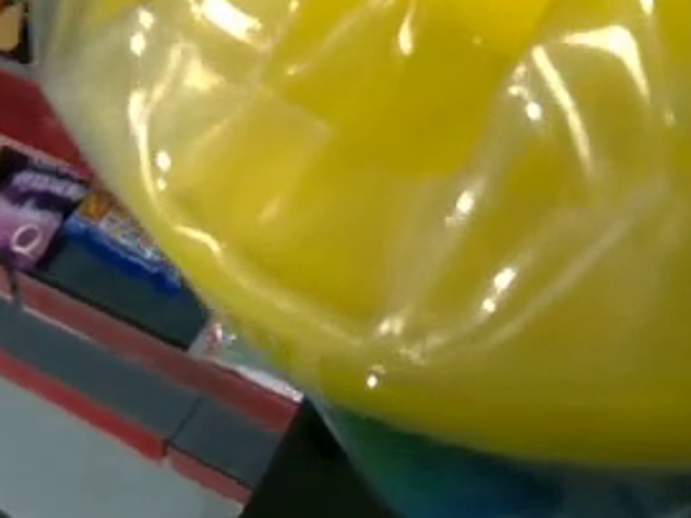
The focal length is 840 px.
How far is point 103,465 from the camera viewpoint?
4.275ft

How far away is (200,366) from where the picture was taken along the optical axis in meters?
0.82

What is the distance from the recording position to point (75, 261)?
912 millimetres

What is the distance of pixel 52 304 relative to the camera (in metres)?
0.93

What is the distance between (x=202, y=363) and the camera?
0.81 meters

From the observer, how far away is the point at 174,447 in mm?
1245

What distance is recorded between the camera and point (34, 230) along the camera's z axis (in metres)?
0.94

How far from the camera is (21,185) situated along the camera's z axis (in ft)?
3.20

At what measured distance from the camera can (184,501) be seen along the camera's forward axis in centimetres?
123.7
